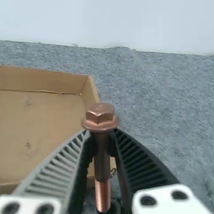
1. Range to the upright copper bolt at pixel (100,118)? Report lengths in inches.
4.5 in.
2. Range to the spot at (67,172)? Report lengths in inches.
3.6 in.
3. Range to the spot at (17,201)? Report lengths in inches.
2.8 in.
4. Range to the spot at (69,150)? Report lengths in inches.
4.2 in.
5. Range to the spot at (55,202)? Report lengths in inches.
2.8 in.
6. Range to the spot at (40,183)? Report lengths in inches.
3.3 in.
